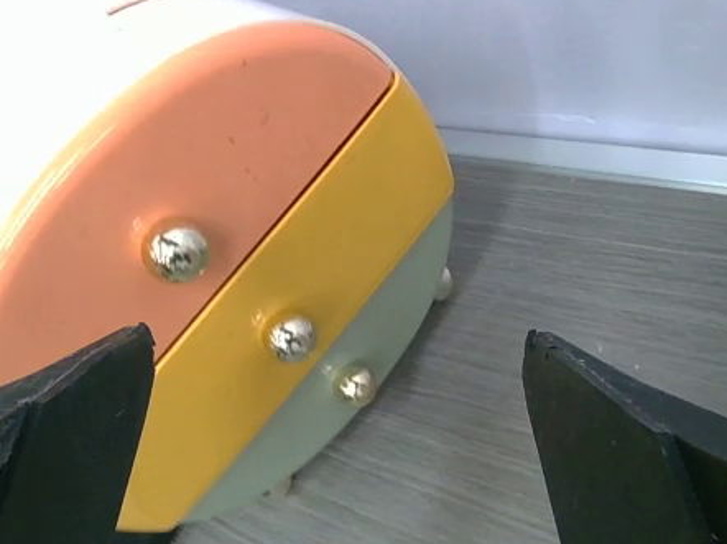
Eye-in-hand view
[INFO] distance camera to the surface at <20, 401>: 3.7 in.
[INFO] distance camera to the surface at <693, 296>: 13.7 in.
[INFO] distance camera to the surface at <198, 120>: 8.0 in.
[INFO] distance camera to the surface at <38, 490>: 3.7 in.
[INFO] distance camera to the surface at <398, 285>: 12.4 in.
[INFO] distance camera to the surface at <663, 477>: 3.4 in.
